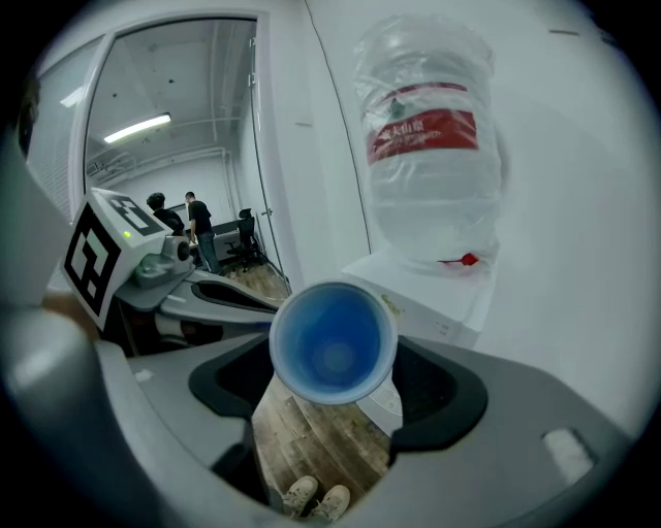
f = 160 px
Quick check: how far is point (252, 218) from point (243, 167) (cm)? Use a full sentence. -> A string stretched from point (252, 218) to point (243, 167) would measure 107.7 cm.
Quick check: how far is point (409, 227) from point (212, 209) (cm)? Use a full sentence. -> A string stretched from point (409, 227) to point (212, 209) would measure 410.1 cm.
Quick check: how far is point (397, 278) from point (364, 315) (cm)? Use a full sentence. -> A string stretched from point (397, 278) to point (364, 315) would measure 19.9 cm.
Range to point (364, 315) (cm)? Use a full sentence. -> Seen from the camera, point (364, 315) lies at a depth of 9.2 cm.
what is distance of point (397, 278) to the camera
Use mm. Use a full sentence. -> From the lens, point (397, 278) is about 266 mm away.
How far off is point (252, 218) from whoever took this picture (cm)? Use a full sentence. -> The z-distance from the camera to point (252, 218) is 266.8 cm.
